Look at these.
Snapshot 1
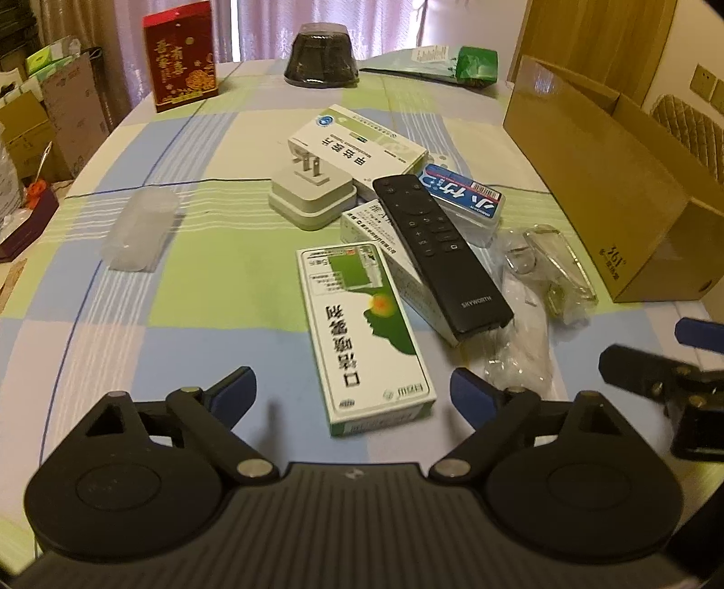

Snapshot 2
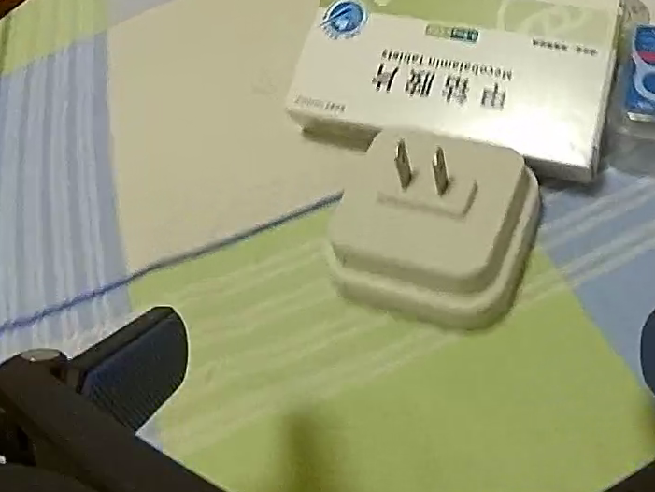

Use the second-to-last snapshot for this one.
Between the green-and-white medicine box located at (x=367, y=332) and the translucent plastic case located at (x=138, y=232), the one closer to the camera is the green-and-white medicine box.
